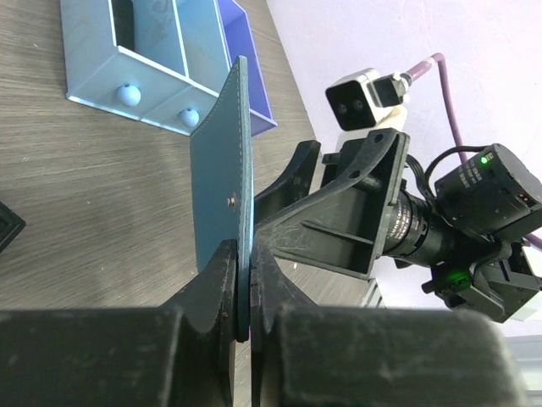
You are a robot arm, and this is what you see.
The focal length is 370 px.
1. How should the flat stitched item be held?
Gently, without bending it.
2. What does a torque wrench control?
How tightly a fastener is turned.
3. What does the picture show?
A gripper holds a flat, stitched blue item above a wood-look surface, with blue and purple compartments behind it and a black robot arm on the right.
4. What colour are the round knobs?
The round knobs are light blue.
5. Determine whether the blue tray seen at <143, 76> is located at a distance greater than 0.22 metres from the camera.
Yep
